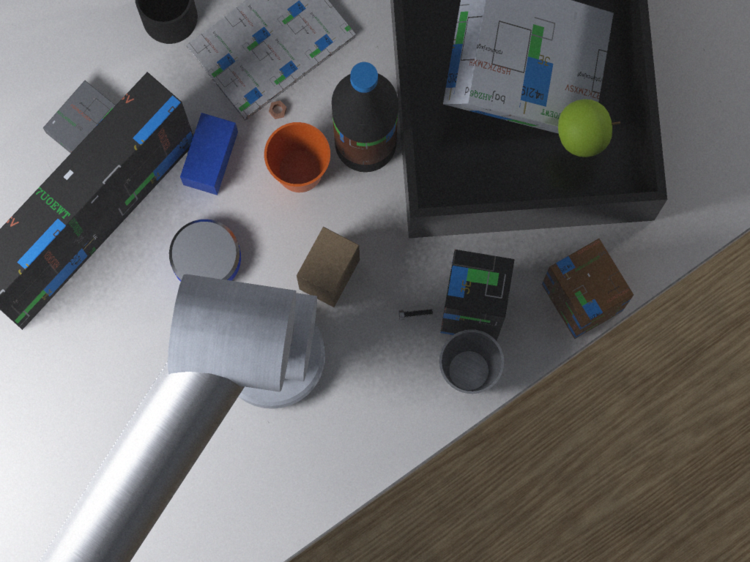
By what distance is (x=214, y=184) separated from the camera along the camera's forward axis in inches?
100.35

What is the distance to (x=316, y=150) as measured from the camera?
2573 mm

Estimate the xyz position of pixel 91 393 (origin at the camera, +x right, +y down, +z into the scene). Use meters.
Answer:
(-0.340, 0.135, 2.551)

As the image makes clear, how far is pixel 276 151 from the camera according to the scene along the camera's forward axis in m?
2.560

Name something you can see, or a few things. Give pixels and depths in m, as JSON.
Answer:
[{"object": "bolt", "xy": [414, 313], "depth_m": 2.558}, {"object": "block", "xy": [209, 154], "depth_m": 2.555}]

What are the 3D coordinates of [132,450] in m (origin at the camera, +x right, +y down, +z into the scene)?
(-0.227, 0.159, 1.996)

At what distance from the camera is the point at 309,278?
247.8cm

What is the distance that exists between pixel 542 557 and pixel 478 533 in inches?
4.22

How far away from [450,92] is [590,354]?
3.353 ft

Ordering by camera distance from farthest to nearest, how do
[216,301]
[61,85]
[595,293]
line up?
[61,85] → [595,293] → [216,301]

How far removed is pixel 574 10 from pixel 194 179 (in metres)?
0.498

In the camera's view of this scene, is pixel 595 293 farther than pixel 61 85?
No

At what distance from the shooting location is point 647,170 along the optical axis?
8.349 ft

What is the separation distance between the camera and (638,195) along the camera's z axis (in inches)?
97.25

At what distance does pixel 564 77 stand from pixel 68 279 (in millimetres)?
644

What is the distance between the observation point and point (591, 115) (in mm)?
2479

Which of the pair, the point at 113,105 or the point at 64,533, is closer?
the point at 64,533

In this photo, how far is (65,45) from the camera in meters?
2.628
